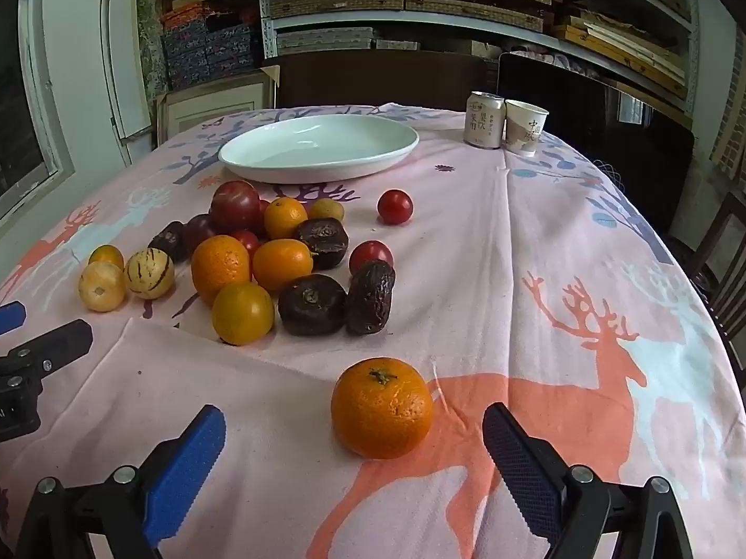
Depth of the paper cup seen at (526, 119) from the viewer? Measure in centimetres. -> 36.9
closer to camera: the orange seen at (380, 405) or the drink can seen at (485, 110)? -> orange
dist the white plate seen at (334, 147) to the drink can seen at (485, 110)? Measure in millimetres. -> 241
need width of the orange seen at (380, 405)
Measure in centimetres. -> 4.2
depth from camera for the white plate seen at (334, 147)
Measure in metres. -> 0.404
